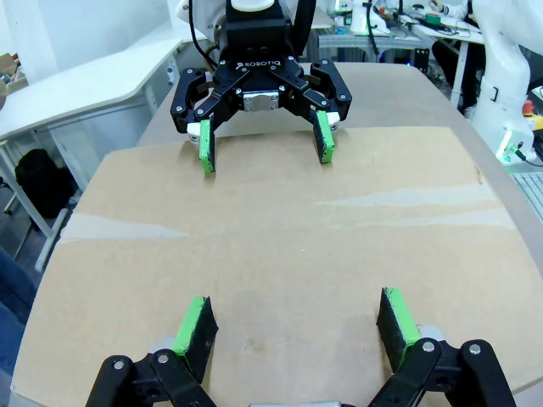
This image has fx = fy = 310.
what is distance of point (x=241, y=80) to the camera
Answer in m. 0.247 m
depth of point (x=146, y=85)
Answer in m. 0.799 m
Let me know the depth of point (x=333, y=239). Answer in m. 0.185 m
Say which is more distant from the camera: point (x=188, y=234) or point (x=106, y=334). point (x=188, y=234)
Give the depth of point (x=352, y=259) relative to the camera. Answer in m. 0.173 m
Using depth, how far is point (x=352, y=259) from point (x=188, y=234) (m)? 0.101 m
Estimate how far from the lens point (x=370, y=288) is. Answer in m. 0.155 m
